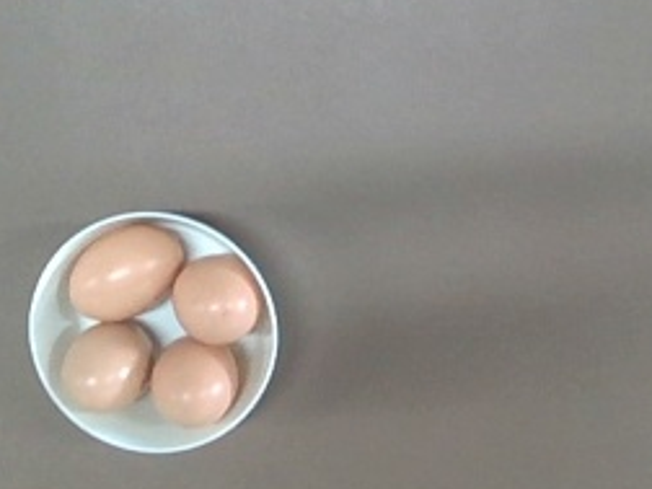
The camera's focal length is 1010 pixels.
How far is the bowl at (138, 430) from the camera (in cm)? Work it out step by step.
Physical size ≈ 12.2 cm
Edges: (29, 332), (278, 332)
Apparent size = 278 - 29 = 249 px
Depth = focal length × physical size / apparent size = 1010 × 12.2 / 249 = 49.5 cm
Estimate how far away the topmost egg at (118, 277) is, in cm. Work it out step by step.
Physical size ≈ 5.6 cm
Edges: (83, 313), (165, 231)
Apparent size = √((165 - 83)² + (313 - 231)²) = 116 px
Depth = focal length × physical size / apparent size = 1010 × 5.6 / 116 = 48.8 cm
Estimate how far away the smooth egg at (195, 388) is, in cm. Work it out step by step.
Physical size ≈ 3.9 cm
Edges: (195, 342), (195, 425)
Apparent size = 425 - 342 = 83 px
Depth = focal length × physical size / apparent size = 1010 × 3.9 / 83 = 47.5 cm
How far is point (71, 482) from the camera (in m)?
0.539
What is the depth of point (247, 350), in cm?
49.6
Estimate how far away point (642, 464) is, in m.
0.532
